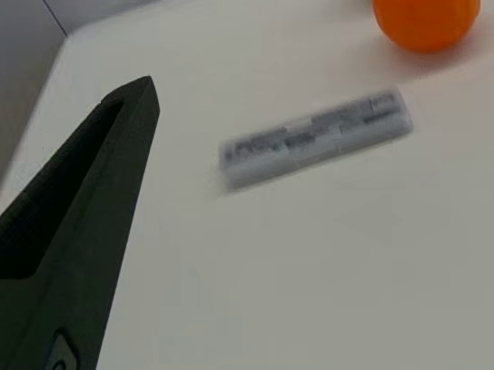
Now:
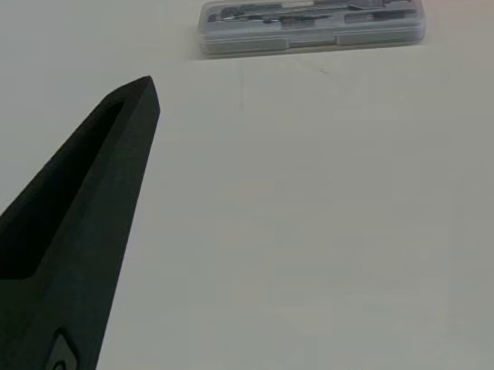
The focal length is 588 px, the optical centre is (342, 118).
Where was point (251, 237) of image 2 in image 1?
[297, 348]
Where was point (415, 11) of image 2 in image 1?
[399, 107]
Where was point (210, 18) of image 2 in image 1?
[227, 156]
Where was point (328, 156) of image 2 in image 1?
[348, 259]
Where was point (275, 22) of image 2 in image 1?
[282, 146]
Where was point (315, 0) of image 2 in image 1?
[312, 117]
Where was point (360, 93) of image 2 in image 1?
[365, 194]
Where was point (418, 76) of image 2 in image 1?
[412, 166]
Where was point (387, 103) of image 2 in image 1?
[390, 198]
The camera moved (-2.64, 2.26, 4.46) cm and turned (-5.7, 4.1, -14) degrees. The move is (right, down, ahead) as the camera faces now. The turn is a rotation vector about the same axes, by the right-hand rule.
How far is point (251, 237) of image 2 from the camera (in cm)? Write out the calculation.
Same point in image 1: (297, 348)
Lens distortion: small
With the camera's turn undone = (297, 348) rotated by (5.7, -4.1, 14) degrees = (210, 263)
Shift in x = 210 - 251 = -41 px
Pixels from centre = 210 - 342 = -132 px
Depth = (focal length * move right - pixels from centre * move ahead) / shift = (588 * (-2.64) - (-132) * 4.46) / (-41) = (-1552.32 - (-588.72)) / (-41) = -963.6 / (-41) = 23.5 cm
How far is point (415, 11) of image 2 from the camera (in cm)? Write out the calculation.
Same point in image 1: (399, 107)
Lens distortion: small
With the camera's turn undone = (399, 107) rotated by (5.7, -4.1, 14) degrees = (365, 58)
Shift in x = 365 - 415 = -50 px
Pixels from centre = 365 - 342 = 23 px
Depth = (focal length * move right - pixels from centre * move ahead) / shift = (588 * (-2.64) - 23 * 4.46) / (-50) = (-1552.32 - 102.58) / (-50) = -1654.9 / (-50) = 33.1 cm
